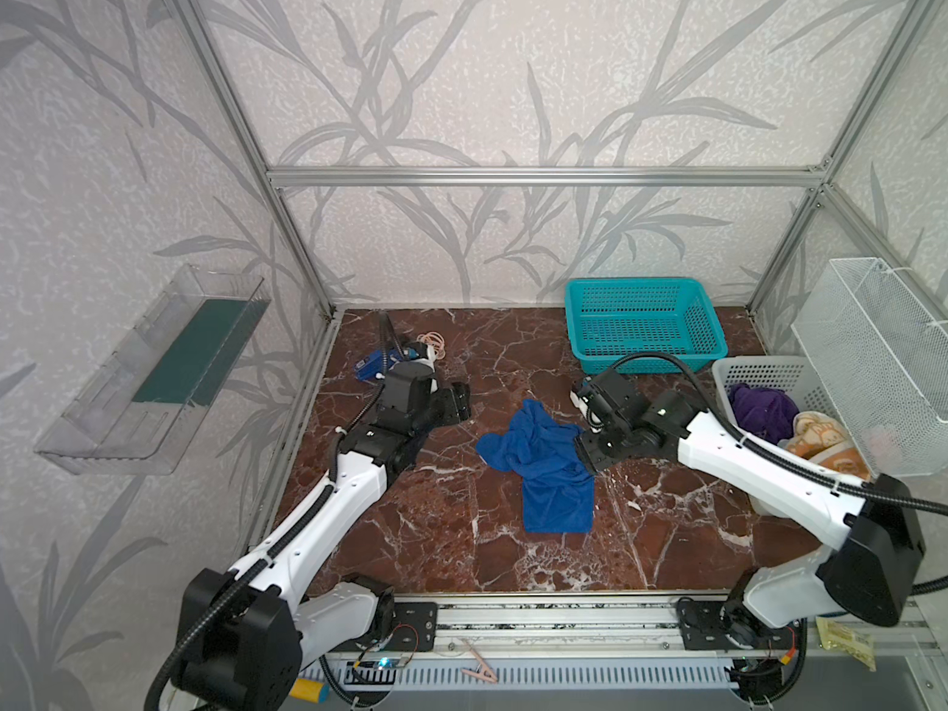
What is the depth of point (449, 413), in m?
0.747
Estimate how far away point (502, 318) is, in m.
1.228
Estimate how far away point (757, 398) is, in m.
0.938
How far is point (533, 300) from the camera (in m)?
1.286
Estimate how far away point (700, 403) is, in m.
0.563
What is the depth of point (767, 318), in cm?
125.0
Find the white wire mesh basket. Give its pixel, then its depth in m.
(902, 408), 0.785 m
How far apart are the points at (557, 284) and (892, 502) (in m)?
0.918
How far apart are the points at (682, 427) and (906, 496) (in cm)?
21.6
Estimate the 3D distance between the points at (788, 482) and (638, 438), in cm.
16.8
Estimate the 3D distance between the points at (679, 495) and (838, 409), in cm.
33.1
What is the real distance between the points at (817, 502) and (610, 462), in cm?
31.0
